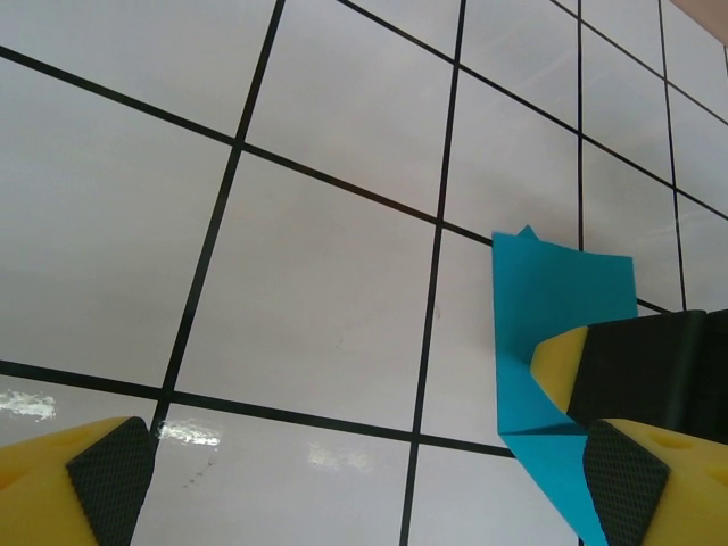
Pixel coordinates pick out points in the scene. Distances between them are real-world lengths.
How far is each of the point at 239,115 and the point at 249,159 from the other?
20 mm

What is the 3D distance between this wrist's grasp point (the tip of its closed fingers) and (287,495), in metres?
0.084

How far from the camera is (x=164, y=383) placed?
15.0 cm

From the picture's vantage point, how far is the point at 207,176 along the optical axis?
0.569 ft

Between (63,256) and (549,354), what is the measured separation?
18.9cm

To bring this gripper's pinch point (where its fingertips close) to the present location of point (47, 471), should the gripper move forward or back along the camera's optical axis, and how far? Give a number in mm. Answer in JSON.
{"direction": "back", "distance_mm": 25}

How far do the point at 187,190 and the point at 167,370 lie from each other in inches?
2.61

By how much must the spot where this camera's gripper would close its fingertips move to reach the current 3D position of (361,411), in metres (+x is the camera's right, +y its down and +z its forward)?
(-0.002, 0.020, 0.086)

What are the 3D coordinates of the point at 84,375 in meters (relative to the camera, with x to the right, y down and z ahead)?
(-0.088, 0.032, 0.141)

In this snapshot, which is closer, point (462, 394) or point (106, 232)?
point (106, 232)

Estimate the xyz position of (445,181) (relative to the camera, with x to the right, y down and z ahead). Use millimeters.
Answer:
(42, -48, 228)

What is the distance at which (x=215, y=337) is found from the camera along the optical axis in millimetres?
161

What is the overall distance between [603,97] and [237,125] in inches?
10.35

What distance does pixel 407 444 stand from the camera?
185mm

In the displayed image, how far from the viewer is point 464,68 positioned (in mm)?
254

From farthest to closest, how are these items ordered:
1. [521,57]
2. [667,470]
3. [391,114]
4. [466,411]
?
[521,57] → [391,114] → [466,411] → [667,470]

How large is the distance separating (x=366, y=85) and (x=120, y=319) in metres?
0.153

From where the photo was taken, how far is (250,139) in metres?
0.185

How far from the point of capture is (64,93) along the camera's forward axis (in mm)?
157

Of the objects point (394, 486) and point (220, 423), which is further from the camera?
point (394, 486)

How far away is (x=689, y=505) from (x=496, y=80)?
0.250 metres

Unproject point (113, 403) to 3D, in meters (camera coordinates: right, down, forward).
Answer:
(-0.079, 0.041, 0.142)

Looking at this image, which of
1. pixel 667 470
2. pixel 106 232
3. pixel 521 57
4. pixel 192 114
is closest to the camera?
pixel 667 470

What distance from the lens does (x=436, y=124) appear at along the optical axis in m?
0.234

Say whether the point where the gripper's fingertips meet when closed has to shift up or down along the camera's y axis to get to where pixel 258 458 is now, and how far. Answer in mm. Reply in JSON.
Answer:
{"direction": "down", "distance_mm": 30}

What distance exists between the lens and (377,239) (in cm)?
20.1

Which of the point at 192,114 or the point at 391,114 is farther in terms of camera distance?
the point at 391,114
